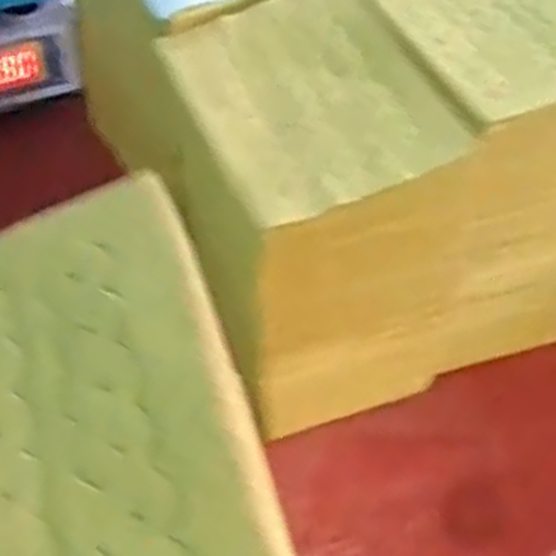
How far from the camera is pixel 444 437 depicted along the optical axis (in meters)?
0.561

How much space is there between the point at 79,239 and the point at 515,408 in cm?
41.6

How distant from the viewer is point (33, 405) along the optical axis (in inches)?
8.32

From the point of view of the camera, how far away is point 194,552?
180mm

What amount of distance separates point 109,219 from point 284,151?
0.214 metres

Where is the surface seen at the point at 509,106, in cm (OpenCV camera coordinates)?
(11.9, -8.7, 46.5)

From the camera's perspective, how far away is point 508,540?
1.706ft

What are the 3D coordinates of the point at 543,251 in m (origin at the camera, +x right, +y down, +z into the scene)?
(0.165, -0.014, 0.552)

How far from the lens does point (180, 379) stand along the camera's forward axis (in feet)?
0.674

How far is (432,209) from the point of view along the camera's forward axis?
0.455m

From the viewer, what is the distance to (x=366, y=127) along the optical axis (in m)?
0.452

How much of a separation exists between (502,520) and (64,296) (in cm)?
38.9

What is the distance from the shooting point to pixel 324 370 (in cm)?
51.1

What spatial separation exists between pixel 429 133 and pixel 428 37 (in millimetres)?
76

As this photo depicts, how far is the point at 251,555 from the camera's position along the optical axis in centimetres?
17.5

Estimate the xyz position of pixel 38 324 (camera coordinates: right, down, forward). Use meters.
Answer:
(-0.066, 0.013, 0.226)

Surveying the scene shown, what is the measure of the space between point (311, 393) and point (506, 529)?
148 mm

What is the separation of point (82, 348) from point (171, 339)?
0.025 meters
